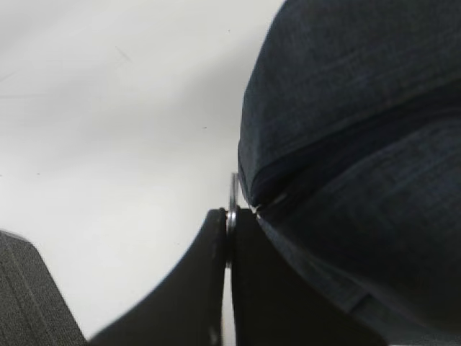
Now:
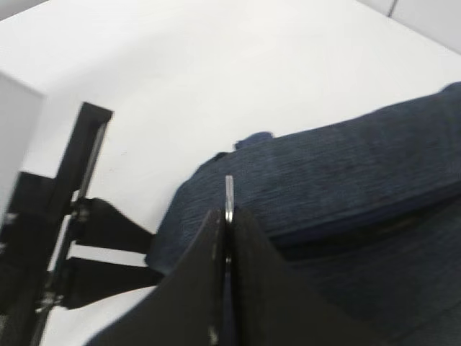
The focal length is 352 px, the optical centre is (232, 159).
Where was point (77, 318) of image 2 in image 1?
[105, 242]
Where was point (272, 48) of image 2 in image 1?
out of view
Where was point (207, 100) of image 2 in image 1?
[248, 14]
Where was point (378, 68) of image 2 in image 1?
out of view
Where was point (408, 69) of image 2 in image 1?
out of view
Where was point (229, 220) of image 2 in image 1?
on the gripper
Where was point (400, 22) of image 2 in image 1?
out of view
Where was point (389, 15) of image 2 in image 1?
out of view
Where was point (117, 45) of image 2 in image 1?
out of view
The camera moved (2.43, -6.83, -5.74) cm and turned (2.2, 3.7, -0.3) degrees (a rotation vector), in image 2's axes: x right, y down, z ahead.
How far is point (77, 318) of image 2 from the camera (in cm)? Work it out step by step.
In image 1: (105, 242)
Lens distortion: small
With the camera's turn undone = (105, 242) rotated by (-2.2, -3.7, 0.3) degrees = (77, 258)
Shift in y = 258 - 318 = -60 px
Pixels from centre = 258 - 159 = 99 px
Depth = (focal length * move down - pixels from centre * move ahead) / shift = (352 * (-6.83) - 99 * (-5.74)) / (-60) = (-2404.16 - (-568.26)) / (-60) = -1835.9 / (-60) = 30.6 cm
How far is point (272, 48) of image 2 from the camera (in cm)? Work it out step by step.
In image 1: out of view, so can't triangulate
Estimated depth: about 50.8 cm
